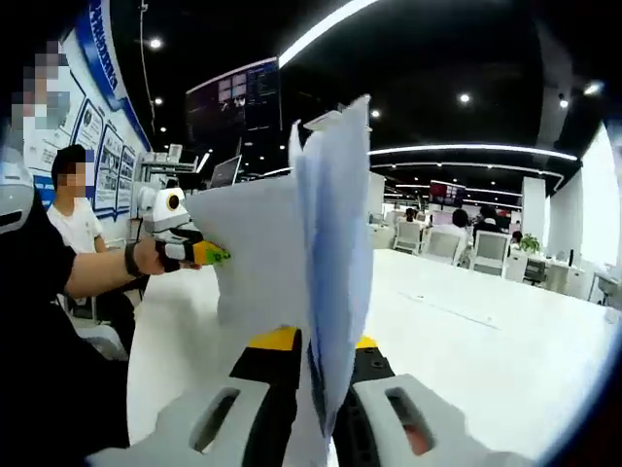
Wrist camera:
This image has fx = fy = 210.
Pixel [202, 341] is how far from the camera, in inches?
Close to 9.0 inches.
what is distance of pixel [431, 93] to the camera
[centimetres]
Pixel [431, 93] sits about 211.0 centimetres away.
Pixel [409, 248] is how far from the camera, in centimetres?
The depth is 353.1 centimetres.
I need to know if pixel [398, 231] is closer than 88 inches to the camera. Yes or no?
No.
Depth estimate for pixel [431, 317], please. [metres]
Maybe 0.349 metres.
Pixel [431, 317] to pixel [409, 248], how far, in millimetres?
My estimate is 3560 millimetres.
